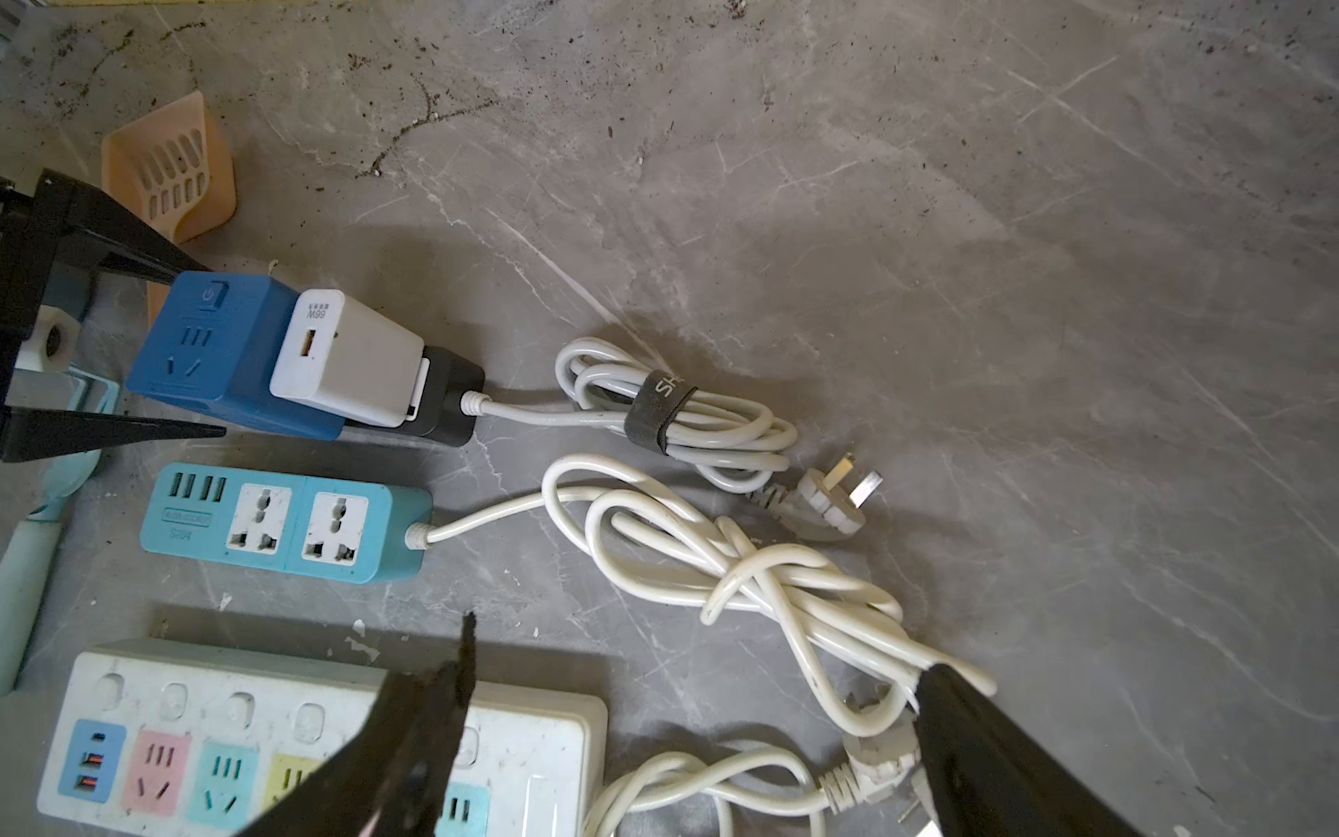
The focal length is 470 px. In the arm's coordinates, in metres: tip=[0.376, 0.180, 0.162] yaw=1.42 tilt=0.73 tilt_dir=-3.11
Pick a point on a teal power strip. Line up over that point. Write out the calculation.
Teal power strip: pixel (318, 527)
Going straight down, the gripper lands at: (730, 607)
Offset right in the picture ≈ -0.218 m
Offset up in the picture ≈ 0.035 m
Picture right, in the arm's axes = (cos(yaw), sin(yaw)) = (cos(1.42), sin(1.42)) = (0.150, 0.989)
Picture up, in the arm's axes = (-sin(yaw), cos(yaw)) = (-0.989, 0.150)
Move = offset right * picture right + offset up * picture up = -0.218 * (0.150, 0.989) + 0.035 * (-0.989, 0.150) = (-0.067, -0.210) m
New position = tip + move = (0.376, 0.180) + (-0.067, -0.210) = (0.309, -0.030) m
Distance to move = sqrt((-0.067)^2 + (-0.210)^2) = 0.220 m
Lined up already (within 0.02 m)? 0.220 >= 0.02, so no
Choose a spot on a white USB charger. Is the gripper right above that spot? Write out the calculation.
White USB charger: pixel (351, 358)
Going straight down, the gripper lands at: (730, 607)
Offset right in the picture ≈ -0.173 m
Offset up in the picture ≈ 0.106 m
Picture right, in the arm's axes = (cos(yaw), sin(yaw)) = (cos(1.42), sin(1.42)) = (0.150, 0.989)
Picture up, in the arm's axes = (-sin(yaw), cos(yaw)) = (-0.989, 0.150)
Move = offset right * picture right + offset up * picture up = -0.173 * (0.150, 0.989) + 0.106 * (-0.989, 0.150) = (-0.131, -0.155) m
New position = tip + move = (0.376, 0.180) + (-0.131, -0.155) = (0.245, 0.025) m
Distance to move = sqrt((-0.131)^2 + (-0.155)^2) = 0.203 m
Lined up (within 0.02 m)? 0.203 >= 0.02, so no
